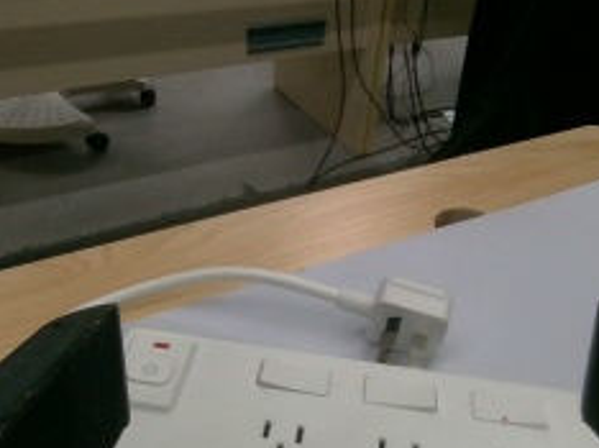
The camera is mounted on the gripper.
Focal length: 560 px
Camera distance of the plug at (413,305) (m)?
The camera is 0.255 meters from the plug at (413,305).
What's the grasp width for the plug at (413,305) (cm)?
That'd be about 3.5 centimeters.
